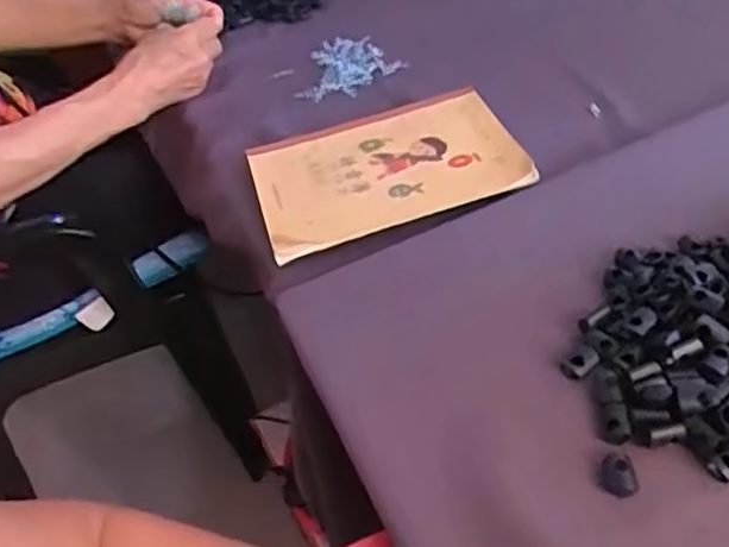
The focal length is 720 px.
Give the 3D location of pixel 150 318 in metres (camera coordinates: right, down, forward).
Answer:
(-0.240, 0.050, 0.821)

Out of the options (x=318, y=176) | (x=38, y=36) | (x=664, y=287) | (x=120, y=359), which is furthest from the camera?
(x=38, y=36)

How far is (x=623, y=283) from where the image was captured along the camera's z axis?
43.5 cm

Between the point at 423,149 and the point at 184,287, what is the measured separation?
0.357m

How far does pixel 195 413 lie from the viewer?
90.2 cm

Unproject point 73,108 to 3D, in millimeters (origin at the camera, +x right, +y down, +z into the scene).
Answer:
(-273, -155, 690)

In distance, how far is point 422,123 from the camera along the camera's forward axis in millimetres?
633

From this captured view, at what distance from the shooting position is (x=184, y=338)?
836 millimetres

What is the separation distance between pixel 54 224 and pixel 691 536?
1.962 feet

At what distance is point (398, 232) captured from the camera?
1.730 feet

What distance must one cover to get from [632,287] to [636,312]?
2.5 cm

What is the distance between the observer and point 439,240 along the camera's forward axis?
503 millimetres

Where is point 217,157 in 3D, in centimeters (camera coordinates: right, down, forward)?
(-12.9, -10.2, 64.0)

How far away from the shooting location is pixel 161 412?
895mm

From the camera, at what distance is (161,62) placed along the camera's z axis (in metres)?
0.719

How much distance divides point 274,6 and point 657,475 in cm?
69.4

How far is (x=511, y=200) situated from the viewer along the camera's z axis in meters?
0.530

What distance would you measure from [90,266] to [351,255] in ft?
1.283

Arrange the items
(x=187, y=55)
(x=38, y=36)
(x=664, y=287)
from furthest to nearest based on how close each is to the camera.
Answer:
(x=38, y=36) → (x=187, y=55) → (x=664, y=287)

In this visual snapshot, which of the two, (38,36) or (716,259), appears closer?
(716,259)

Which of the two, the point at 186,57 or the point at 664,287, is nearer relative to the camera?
the point at 664,287

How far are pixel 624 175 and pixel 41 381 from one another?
26.70 inches

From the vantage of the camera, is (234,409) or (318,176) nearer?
(318,176)
